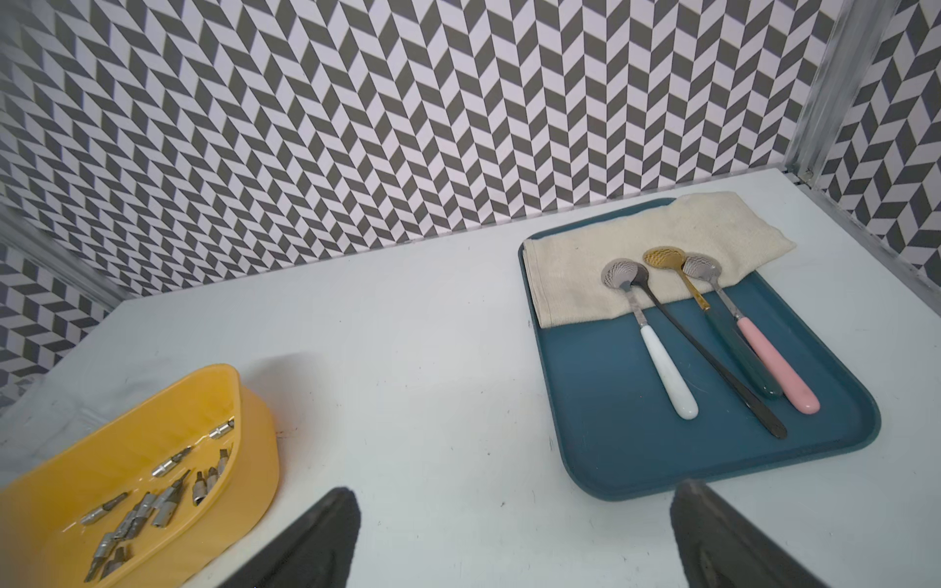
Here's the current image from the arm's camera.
[request] Do I correct left or right to get aligned with the blue tray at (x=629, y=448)? Reply in plain English.
[reply] Right, no doubt.
[request] Would the blue tray remain out ahead of the end effector after it moves 30 cm forward? (Y/N)
[reply] N
